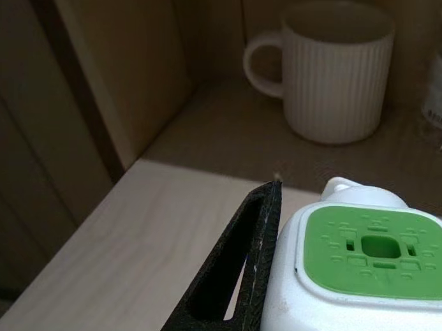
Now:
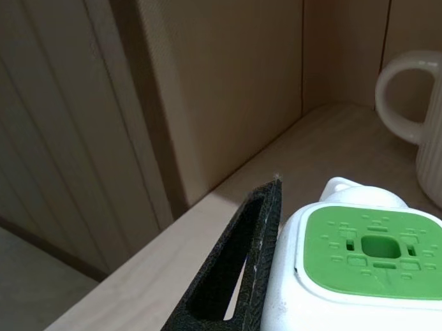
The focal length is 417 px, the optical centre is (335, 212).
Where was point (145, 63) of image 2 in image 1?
[78, 69]
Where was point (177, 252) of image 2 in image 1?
[127, 201]
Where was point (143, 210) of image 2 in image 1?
[51, 210]
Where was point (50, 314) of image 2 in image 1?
out of view
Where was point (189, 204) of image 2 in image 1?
[124, 168]
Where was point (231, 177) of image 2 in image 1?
[154, 144]
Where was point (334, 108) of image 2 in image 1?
[217, 82]
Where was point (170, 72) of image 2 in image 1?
[96, 73]
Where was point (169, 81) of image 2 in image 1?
[97, 80]
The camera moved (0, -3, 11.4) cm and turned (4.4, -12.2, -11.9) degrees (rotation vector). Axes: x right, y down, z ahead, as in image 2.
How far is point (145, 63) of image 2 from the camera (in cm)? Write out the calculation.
Same point in image 1: (78, 69)
Lens distortion: small
Corrected for the turn = (78, 69) rotated by (-4.4, 12.2, 11.9) degrees = (219, 80)
Parallax in x = 219 - 145 = 74 px
Pixels from centre = 219 - 335 = -116 px
Depth = (focal length * move right - pixels from centre * move ahead) / parallax = (417 * 0 - (-116) * 11.4) / 74 = (0 - (-1322.4)) / 74 = 1322.4 / 74 = 17.9 cm
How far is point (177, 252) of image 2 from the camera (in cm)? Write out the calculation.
Same point in image 1: (127, 201)
Lens distortion: small
Corrected for the turn = (127, 201) rotated by (-4.4, 12.2, 11.9) degrees = (231, 202)
Parallax in x = 231 - 177 = 54 px
Pixels from centre = 231 - 335 = -104 px
Depth = (focal length * move right - pixels from centre * move ahead) / parallax = (417 * 0 - (-104) * 11.4) / 54 = (0 - (-1185.6)) / 54 = 1185.6 / 54 = 22.0 cm
